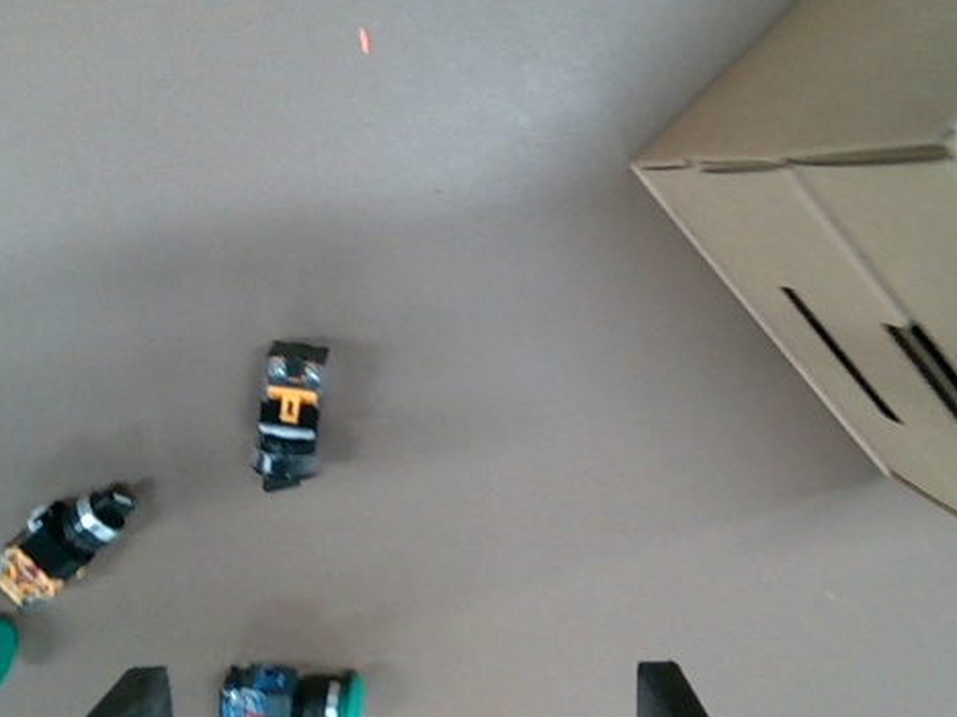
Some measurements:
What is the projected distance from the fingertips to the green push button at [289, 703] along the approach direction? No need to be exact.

About 10 inches

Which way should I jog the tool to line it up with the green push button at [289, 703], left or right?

Left

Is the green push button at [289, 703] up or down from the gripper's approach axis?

Down

